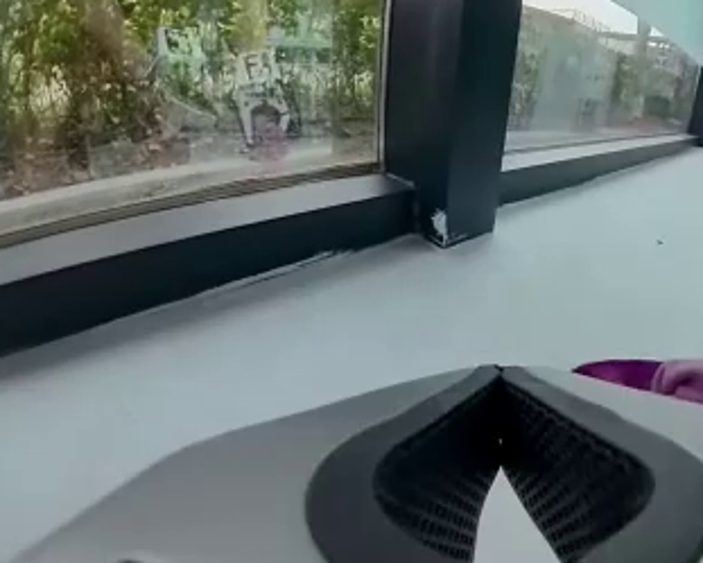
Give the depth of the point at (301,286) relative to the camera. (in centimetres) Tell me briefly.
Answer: Looks like 29.7 centimetres.
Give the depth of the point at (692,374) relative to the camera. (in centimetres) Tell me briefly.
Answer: Looks like 11.1 centimetres.
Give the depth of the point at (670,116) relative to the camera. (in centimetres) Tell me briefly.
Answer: Looks like 77.5 centimetres.
